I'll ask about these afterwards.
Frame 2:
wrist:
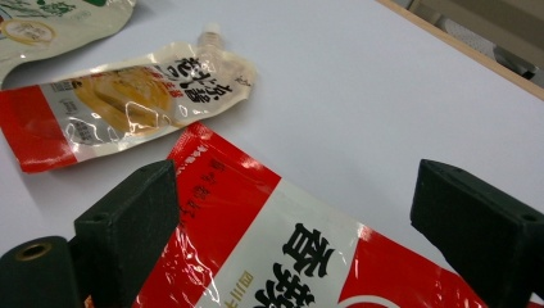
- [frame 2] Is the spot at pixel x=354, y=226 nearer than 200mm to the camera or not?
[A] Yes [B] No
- A
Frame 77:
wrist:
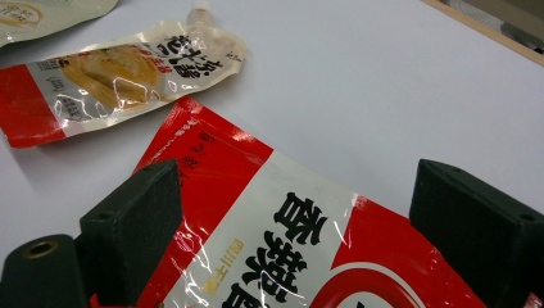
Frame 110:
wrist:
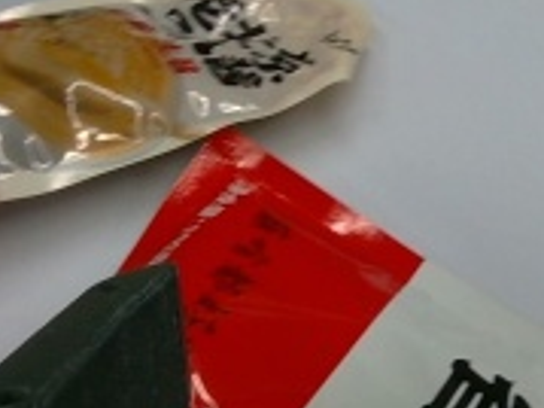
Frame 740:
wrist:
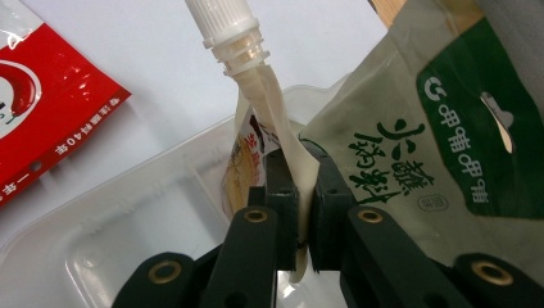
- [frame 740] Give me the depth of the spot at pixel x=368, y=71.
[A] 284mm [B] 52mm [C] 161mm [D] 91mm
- C
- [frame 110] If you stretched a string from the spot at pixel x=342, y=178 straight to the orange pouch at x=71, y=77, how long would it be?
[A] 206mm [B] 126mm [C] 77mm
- C
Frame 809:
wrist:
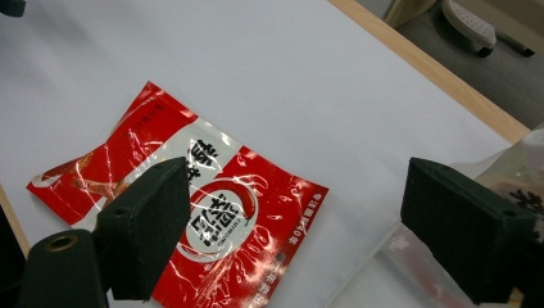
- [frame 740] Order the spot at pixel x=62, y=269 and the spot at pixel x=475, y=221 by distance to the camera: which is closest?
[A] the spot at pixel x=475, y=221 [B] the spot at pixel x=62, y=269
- A
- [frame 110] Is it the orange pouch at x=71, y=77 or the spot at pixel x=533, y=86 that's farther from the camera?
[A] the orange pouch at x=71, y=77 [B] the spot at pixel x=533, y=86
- B
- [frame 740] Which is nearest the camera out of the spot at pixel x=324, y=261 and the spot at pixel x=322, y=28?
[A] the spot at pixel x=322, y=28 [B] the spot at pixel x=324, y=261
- B
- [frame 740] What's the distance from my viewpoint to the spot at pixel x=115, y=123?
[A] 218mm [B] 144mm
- A
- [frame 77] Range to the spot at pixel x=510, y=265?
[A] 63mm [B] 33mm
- A
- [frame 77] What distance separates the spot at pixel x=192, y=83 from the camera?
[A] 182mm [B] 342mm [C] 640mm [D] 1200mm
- A
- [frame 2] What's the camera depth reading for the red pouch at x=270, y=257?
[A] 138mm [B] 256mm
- A
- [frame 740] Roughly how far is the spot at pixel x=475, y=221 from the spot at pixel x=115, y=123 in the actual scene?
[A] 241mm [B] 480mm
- A
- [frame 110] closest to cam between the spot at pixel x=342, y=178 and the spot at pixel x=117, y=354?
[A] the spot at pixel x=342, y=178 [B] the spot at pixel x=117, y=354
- B
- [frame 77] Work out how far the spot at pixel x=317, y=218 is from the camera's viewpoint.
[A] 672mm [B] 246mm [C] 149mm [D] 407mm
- C
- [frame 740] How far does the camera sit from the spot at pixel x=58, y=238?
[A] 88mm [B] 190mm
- B
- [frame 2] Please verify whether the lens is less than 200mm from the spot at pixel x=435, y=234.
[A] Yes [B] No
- A
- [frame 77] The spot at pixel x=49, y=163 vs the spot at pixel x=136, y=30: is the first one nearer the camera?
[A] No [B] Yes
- B
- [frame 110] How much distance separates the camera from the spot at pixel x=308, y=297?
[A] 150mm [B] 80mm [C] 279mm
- A
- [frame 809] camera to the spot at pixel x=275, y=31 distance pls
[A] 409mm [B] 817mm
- A
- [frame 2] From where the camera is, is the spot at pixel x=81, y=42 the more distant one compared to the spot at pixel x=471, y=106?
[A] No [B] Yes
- A
